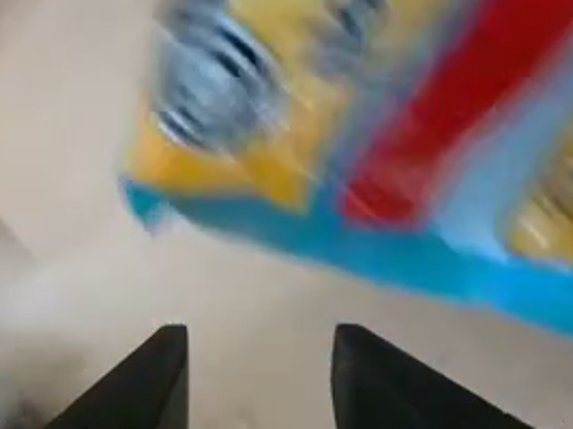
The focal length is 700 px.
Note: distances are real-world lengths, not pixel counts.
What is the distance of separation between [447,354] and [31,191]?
0.110m

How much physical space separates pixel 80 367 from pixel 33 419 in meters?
0.029

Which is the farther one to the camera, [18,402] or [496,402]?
[18,402]

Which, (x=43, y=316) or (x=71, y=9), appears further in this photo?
(x=43, y=316)

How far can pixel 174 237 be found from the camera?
0.170 m

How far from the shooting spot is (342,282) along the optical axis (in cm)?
16.2

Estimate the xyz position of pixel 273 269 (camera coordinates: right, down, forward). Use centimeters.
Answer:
(-0.4, 1.3, 16.5)

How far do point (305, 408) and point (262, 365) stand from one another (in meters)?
0.015

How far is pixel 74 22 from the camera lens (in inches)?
6.22

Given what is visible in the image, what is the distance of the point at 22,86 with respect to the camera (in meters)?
0.167

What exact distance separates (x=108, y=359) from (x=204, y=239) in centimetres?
4.9

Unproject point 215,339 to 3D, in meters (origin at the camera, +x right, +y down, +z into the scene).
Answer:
(-0.018, 0.032, 0.176)

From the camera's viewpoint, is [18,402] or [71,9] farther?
[18,402]

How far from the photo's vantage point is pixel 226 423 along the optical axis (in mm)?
184

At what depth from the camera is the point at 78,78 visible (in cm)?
16.2

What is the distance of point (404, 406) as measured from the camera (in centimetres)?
7.9

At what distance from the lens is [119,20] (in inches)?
6.10
